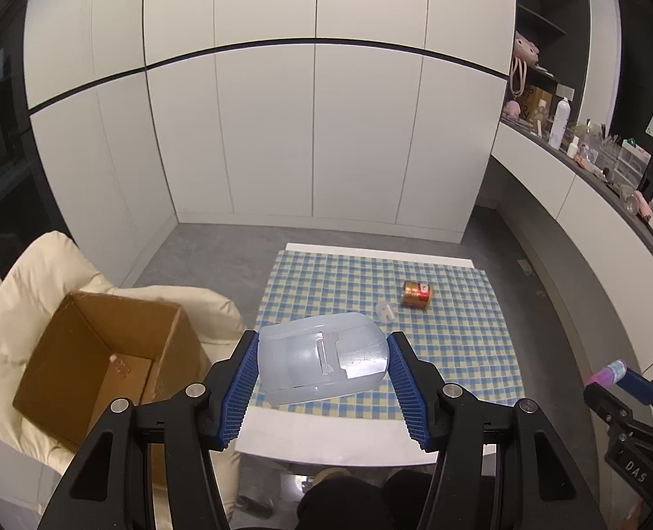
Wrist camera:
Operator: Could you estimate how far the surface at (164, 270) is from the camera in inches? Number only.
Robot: 51.5
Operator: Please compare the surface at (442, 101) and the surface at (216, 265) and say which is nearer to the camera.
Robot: surface at (442, 101)
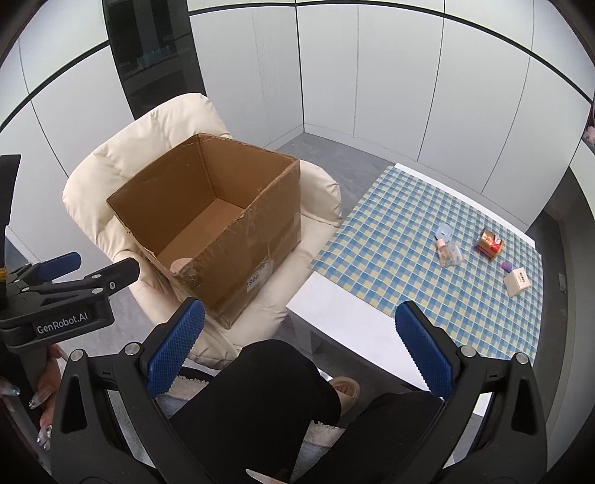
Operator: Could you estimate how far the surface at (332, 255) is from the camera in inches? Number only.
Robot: 18.2
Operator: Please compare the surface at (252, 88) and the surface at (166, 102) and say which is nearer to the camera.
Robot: surface at (166, 102)
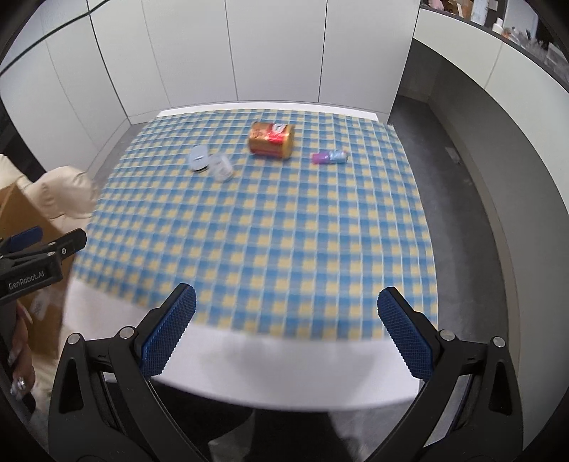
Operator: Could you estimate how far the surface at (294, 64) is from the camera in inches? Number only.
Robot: 36.1
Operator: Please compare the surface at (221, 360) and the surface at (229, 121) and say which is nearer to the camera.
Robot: surface at (221, 360)
